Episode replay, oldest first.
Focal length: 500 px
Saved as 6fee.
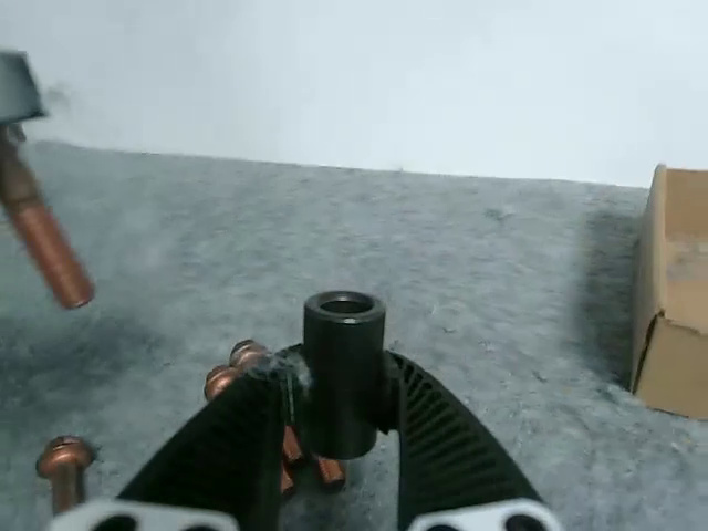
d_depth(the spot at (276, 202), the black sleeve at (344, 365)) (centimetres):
34
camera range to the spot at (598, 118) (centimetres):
40
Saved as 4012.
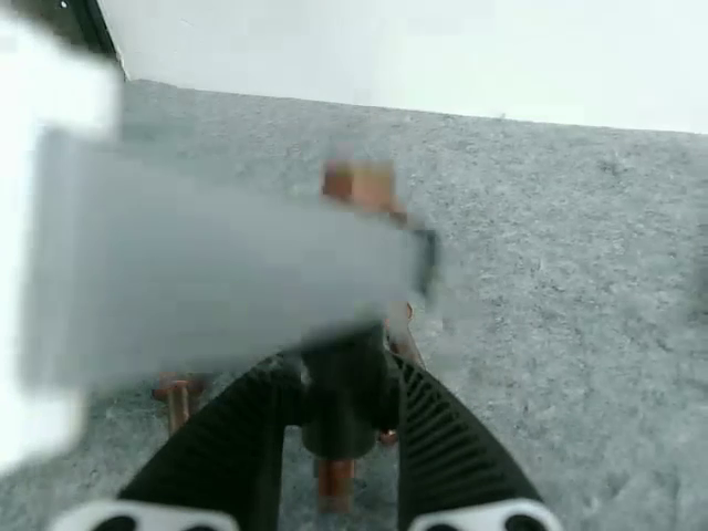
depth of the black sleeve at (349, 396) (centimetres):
11
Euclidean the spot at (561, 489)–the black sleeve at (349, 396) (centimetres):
11
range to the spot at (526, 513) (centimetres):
8
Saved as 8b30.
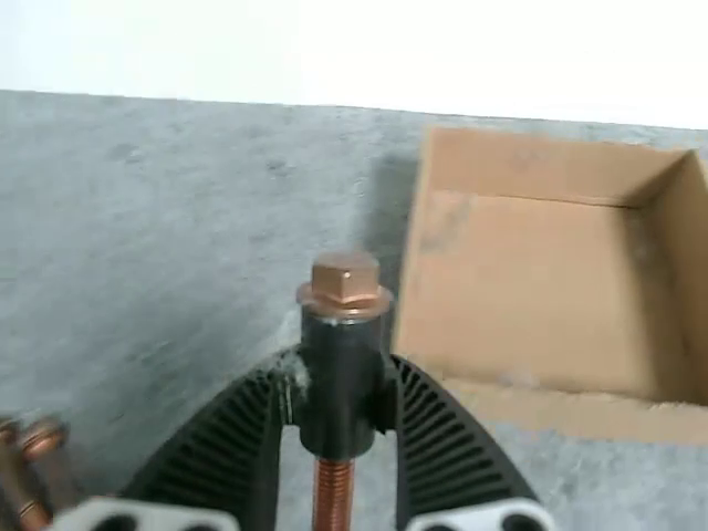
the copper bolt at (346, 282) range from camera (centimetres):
10
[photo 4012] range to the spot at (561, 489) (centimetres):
17
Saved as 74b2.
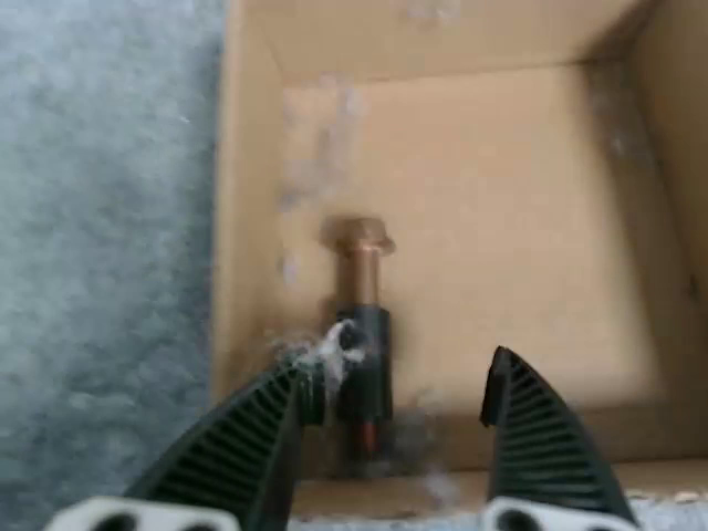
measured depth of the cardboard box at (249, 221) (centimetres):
15
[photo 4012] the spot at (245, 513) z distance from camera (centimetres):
8
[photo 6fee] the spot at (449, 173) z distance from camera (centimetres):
47
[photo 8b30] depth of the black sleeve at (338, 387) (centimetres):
11
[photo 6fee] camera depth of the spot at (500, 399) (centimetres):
23
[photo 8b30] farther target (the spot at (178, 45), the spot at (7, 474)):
spot at (178, 45)
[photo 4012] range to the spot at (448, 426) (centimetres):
10
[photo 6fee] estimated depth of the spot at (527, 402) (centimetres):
23
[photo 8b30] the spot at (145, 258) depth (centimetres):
31
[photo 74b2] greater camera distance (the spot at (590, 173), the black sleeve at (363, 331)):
spot at (590, 173)
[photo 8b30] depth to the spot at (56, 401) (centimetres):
25
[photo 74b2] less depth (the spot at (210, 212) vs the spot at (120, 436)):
spot at (120, 436)
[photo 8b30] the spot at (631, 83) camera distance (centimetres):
37
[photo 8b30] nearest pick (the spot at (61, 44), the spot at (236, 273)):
spot at (236, 273)
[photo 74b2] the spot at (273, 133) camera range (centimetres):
19
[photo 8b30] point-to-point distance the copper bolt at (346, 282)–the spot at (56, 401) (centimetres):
22
